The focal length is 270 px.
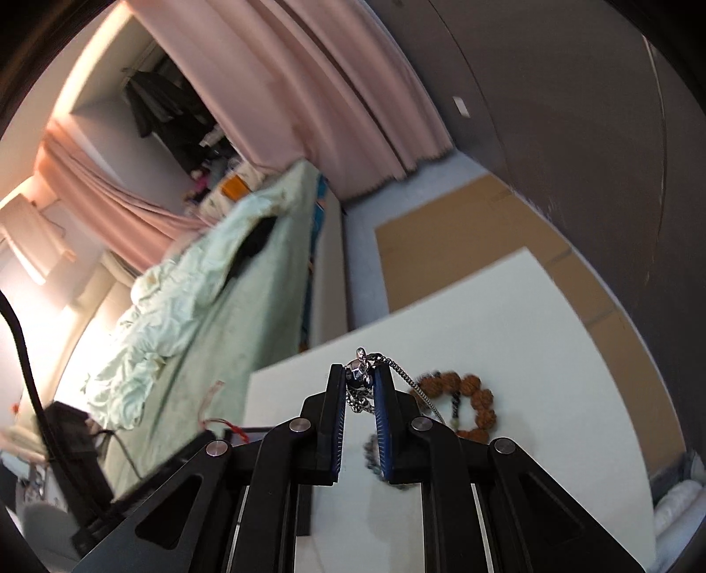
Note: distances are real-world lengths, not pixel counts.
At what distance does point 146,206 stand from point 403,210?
1.77 m

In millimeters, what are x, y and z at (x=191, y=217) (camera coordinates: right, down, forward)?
(-1202, -624, 1641)

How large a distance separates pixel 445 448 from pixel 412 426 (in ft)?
0.04

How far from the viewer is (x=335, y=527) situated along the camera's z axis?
196 millimetres

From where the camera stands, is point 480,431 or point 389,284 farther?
point 389,284

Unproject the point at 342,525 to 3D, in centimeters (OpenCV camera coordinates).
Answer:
(-1.4, 21.0, 19.4)

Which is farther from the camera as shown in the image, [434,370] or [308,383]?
[308,383]

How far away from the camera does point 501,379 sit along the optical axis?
8.14 inches

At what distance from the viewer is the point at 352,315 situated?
1055 mm

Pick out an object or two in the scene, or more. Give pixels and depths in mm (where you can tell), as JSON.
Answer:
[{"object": "silver chain necklace", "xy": [399, 373]}, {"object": "white table", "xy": [551, 334], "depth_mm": 198}]

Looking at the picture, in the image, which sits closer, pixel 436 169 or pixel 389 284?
pixel 389 284

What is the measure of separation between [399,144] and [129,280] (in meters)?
2.43

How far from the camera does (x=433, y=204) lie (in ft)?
3.98

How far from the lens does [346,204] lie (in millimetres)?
1661

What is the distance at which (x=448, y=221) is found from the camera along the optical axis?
42.36 inches

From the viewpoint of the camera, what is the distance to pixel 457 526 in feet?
0.13

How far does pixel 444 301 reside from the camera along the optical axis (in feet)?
0.97

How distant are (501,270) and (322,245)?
786 millimetres
